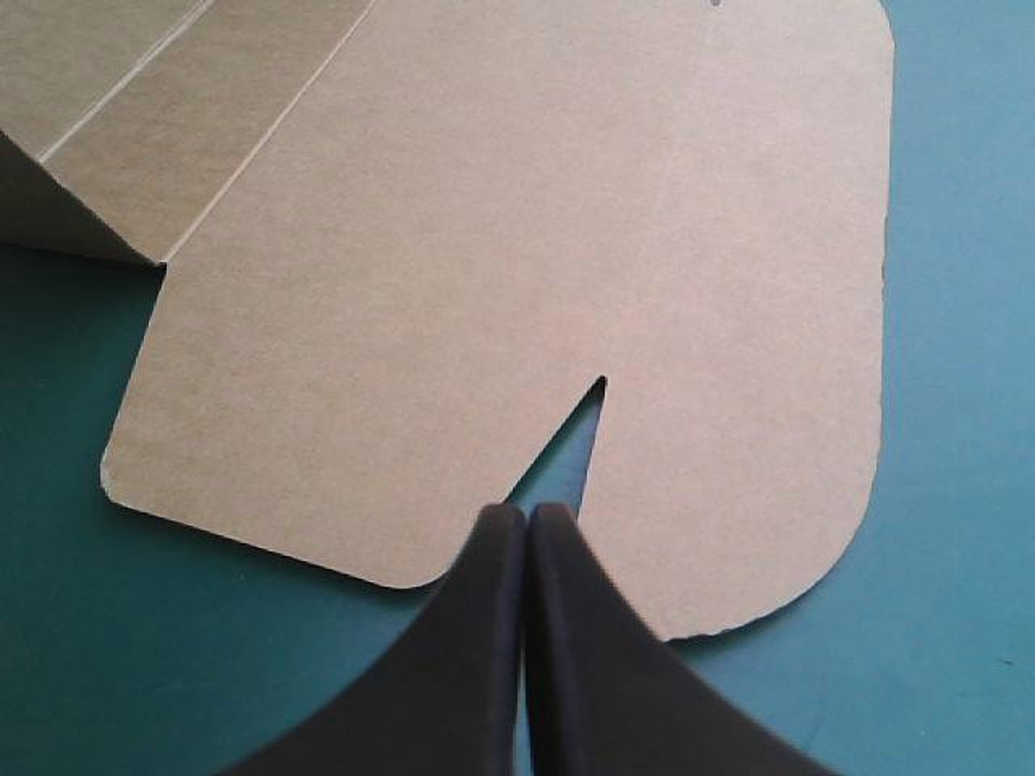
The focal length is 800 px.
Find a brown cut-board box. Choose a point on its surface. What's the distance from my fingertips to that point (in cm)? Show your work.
Where the fingertips would meet: pixel (524, 560), depth ≈ 12.2 cm
Brown cut-board box: pixel (429, 214), depth ≈ 35.3 cm
Forward = object depth − fingertip depth = 35.3 − 12.2 = 23.1 cm
Right of the fingertips ≈ -3.9 cm
Down from the fingertips ≈ -9.2 cm
Straight-line distance = √(forward² + right² + down²) = √(23.1² + (-3.9)² + (-9.2)²) = 25.2 cm
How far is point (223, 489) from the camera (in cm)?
26.9
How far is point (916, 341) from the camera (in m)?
0.318
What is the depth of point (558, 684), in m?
0.074
